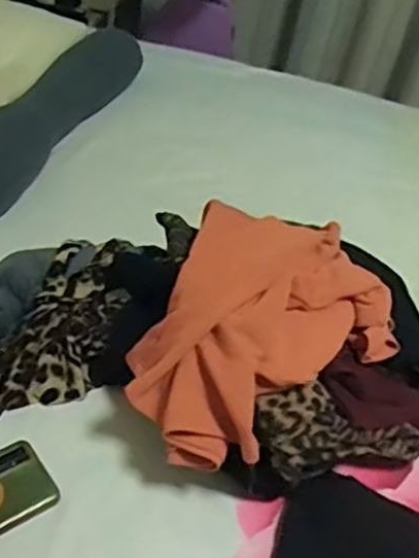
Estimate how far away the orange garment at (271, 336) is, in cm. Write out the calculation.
Opposite edges: (126, 394), (339, 225)
Physical size ~ 26.7 cm
Apparent size = sqrt((339 - 126)**2 + (394 - 225)**2) = 272 px
Focal length ~ 690 px
Distance = focal length * physical size / apparent size = 690 * 26.7 / 272 = 67.7 cm
